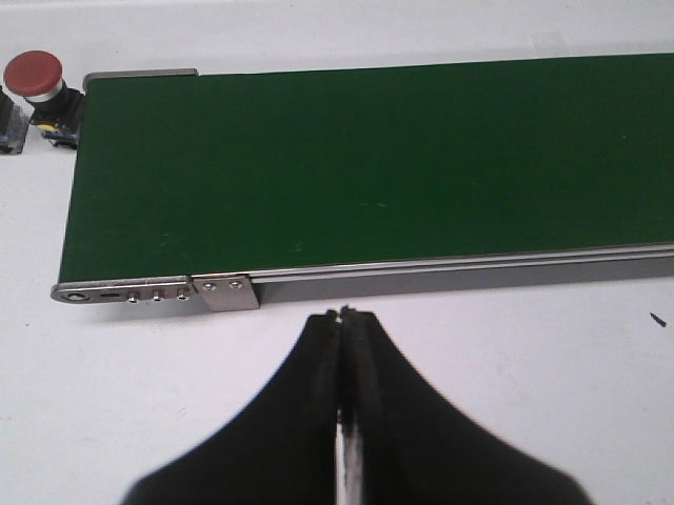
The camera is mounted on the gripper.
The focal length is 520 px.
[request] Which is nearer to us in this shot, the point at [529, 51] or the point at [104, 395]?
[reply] point at [104, 395]
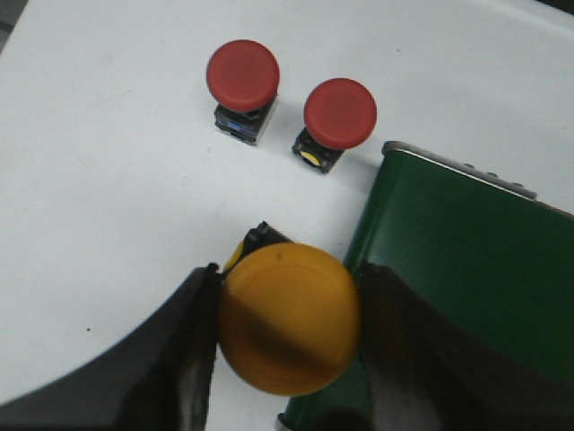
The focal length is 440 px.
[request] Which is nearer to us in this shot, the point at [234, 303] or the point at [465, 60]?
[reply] point at [234, 303]
